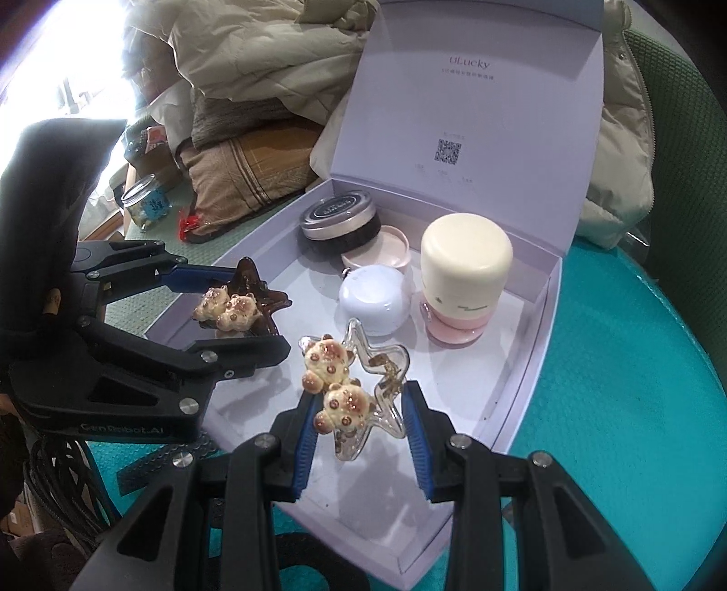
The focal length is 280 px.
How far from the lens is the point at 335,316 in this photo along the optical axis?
0.213 metres

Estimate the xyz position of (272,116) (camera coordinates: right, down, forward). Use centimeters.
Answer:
(-12.0, -26.6, 29.5)

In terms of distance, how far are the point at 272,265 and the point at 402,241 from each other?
11.4cm

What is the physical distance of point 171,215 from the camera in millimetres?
381

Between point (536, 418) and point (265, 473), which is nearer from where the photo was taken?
point (265, 473)

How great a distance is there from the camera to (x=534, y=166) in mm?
149

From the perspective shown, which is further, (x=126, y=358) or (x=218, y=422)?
(x=218, y=422)

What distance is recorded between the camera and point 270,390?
0.605 ft

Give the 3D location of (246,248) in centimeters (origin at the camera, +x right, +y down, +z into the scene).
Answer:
(-9.1, -5.1, 20.3)

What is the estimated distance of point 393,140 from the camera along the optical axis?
20.1 centimetres

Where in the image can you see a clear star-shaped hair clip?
[382,378]

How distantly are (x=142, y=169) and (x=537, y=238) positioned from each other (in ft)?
2.092

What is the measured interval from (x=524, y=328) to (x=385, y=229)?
0.143 metres

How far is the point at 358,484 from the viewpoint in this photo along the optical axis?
0.144 m

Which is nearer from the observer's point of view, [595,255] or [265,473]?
[265,473]

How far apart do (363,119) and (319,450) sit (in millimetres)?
265

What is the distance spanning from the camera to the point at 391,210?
0.232m

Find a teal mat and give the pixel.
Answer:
(636, 409)

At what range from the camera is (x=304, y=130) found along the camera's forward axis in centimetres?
31.0

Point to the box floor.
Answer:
(455, 409)

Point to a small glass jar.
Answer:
(146,205)
